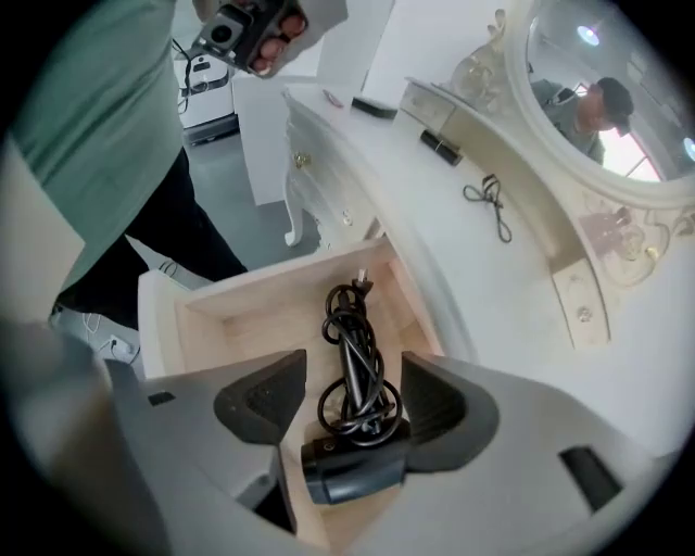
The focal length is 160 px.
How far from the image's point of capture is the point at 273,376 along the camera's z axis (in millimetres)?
69

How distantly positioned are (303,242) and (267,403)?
2.994ft

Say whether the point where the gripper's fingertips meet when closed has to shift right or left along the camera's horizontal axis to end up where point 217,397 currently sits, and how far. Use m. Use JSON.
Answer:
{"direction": "left", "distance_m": 0.043}

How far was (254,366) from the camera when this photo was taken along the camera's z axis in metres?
0.07

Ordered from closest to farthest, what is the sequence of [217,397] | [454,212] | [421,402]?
[217,397], [421,402], [454,212]

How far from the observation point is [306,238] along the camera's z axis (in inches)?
36.11

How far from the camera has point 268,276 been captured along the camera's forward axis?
0.477 ft

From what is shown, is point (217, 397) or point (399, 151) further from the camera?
point (399, 151)

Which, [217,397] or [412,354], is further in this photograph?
[412,354]

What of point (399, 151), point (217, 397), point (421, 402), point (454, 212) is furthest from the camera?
point (399, 151)

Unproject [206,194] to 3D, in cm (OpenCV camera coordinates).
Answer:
(-117.7, -64.3, 101.3)

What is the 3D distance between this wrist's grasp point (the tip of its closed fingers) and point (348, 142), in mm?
251

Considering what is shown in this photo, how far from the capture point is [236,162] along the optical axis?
3.827 ft

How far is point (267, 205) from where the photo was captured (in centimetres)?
101.1

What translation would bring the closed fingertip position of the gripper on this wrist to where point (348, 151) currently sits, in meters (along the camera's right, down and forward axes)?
(0.004, -0.215, 0.082)

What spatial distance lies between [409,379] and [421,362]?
0.75 inches

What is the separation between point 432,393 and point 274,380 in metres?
0.08

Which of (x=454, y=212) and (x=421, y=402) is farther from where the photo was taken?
(x=454, y=212)

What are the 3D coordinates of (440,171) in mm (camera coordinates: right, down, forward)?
(123, -141, 188)

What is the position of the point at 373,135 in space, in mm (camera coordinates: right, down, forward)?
(34, -207, 202)

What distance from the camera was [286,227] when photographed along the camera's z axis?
0.95m

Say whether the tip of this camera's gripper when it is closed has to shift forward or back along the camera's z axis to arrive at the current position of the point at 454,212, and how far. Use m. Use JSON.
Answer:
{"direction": "forward", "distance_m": 0.055}

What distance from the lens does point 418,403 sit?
0.271ft

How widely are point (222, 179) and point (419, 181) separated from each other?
5.378 feet

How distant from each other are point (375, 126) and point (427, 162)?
0.358ft

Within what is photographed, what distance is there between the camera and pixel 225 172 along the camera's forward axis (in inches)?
43.78

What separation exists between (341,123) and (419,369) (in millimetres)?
330
